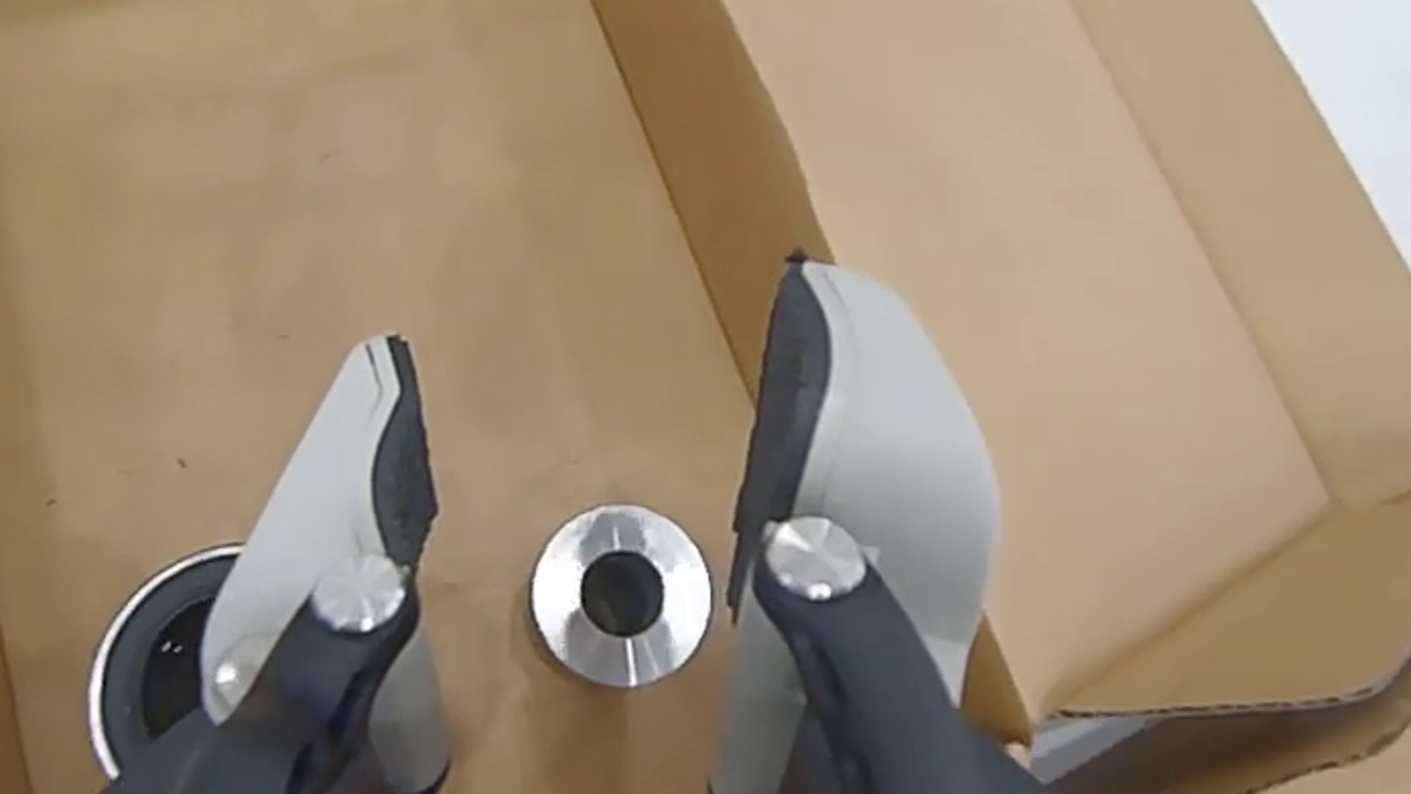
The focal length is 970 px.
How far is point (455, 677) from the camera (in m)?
0.24
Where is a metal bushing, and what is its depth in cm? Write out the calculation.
Position in the image: (618, 581)
Endpoints: (620, 504), (620, 687)
Size in the image = 687 − 504 = 183 px
Real size ≈ 3.8 cm
Depth = focal length × real size ÷ size in the image = 970 × 3.8 ÷ 183 = 20.1 cm
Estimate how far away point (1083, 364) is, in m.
0.26
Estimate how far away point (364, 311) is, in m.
0.27
